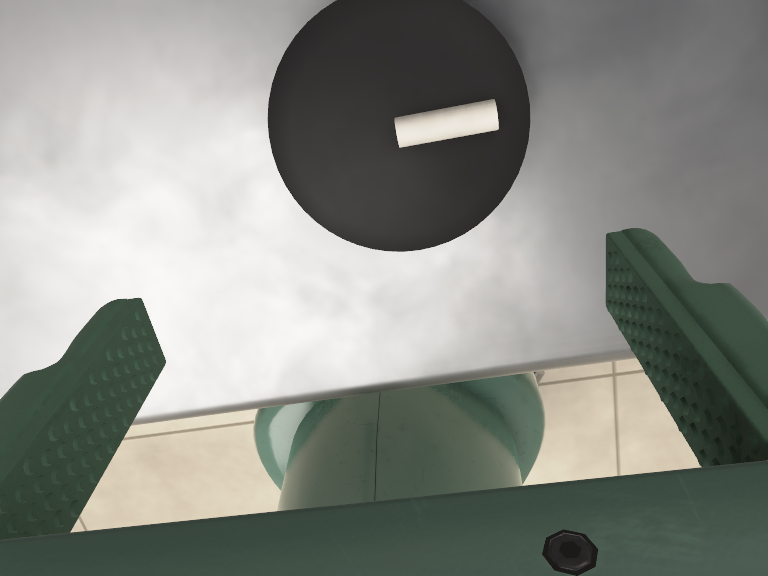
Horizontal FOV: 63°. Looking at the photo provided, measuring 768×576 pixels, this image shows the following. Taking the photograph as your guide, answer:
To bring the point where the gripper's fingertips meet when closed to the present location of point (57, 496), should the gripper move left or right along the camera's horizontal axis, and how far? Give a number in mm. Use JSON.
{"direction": "left", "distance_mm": 56}

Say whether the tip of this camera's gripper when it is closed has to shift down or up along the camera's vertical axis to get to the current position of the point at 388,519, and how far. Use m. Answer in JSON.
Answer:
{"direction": "down", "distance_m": 0.020}

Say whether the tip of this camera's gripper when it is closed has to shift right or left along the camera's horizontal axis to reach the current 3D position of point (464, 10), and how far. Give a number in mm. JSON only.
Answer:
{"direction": "right", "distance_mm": 28}

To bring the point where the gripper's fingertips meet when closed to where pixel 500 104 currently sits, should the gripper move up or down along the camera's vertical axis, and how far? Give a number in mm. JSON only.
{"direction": "up", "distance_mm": 63}

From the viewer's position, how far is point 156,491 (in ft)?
4.548

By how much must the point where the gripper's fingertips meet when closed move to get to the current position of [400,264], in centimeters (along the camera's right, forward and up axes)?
(1.0, 11.5, 1.3)

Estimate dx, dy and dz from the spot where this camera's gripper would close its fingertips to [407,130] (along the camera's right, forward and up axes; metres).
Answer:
(0.010, 0.052, 0.055)

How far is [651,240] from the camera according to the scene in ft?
0.441

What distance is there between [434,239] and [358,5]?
0.082 m

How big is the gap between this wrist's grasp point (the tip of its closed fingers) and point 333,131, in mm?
81

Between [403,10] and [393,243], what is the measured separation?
7.8 cm

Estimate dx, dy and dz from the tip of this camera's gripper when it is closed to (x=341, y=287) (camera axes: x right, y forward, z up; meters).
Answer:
(-0.016, 0.121, 0.003)

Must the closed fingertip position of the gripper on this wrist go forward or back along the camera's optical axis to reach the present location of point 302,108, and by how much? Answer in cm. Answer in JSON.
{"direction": "forward", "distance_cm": 5.5}

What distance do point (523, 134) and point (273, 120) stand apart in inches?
3.36

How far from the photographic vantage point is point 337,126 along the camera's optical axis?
0.209 m

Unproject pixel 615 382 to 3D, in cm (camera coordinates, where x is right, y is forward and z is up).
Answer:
(45.0, 121.6, -18.4)

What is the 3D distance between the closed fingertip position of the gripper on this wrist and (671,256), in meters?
0.067

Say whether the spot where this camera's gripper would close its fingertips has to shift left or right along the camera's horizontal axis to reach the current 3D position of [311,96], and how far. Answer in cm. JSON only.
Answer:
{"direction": "left", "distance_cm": 2.1}

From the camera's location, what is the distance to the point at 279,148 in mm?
217

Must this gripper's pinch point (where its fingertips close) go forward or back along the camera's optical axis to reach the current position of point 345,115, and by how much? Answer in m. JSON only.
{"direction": "forward", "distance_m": 0.055}
